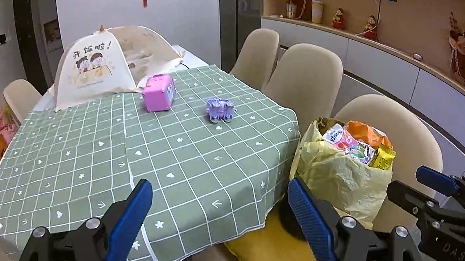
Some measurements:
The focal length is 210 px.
Where would you grab the pink box at (x=158, y=93), its right or left side, to pull it out toward the nearest side edge of the image? left
Suppose a camera move to centre the pink box at (x=158, y=93) is too small. Which side of centre will the pink box at (x=158, y=93) still be on, right or left? left
